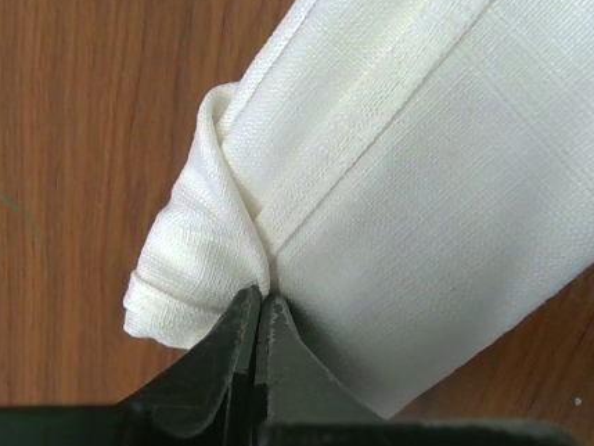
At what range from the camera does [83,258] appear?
0.634ft

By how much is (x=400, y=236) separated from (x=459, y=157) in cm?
2.1

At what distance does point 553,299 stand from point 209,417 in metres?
0.091

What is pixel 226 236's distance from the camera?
0.138 meters

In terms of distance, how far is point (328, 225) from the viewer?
12.7 cm

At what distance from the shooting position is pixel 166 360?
0.187 m

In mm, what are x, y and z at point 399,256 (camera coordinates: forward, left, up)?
(122, -23, -8)

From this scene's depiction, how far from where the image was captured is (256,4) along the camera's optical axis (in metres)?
0.140

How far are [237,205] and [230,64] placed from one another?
4.1 centimetres

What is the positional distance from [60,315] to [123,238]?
0.168ft

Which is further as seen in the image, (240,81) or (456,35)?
(240,81)

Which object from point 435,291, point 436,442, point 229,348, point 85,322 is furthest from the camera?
point 85,322

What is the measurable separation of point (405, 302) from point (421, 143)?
37mm

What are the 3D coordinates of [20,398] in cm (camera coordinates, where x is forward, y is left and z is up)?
(23.3, 12.1, -7.6)

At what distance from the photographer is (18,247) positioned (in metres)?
0.209

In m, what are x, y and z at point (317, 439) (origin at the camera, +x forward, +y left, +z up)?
(0.033, -0.001, -0.013)

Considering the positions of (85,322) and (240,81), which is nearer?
(240,81)

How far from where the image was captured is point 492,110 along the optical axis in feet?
0.352

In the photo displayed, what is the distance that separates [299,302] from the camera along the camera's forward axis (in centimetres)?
13.5

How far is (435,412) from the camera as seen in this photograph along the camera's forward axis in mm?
146

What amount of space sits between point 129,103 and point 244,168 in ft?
0.181

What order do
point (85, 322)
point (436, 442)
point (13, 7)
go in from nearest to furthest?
point (436, 442) < point (13, 7) < point (85, 322)
